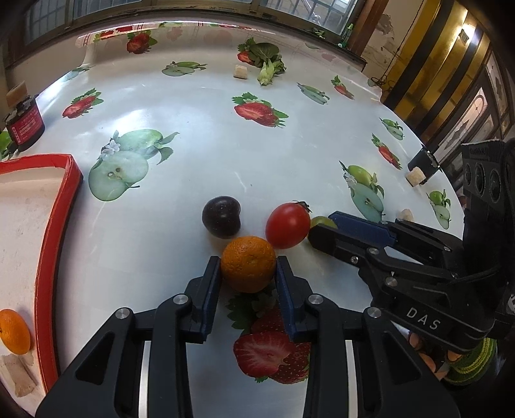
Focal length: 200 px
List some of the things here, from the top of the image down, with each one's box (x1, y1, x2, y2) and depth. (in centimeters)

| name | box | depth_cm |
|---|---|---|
| green leafy vegetable | [249, 42, 279, 61] | 34.3 |
| green leafy vegetable | [257, 59, 275, 86] | 29.2 |
| beige wooden block | [233, 65, 248, 79] | 28.5 |
| red cherry tomato | [265, 202, 311, 249] | 12.6 |

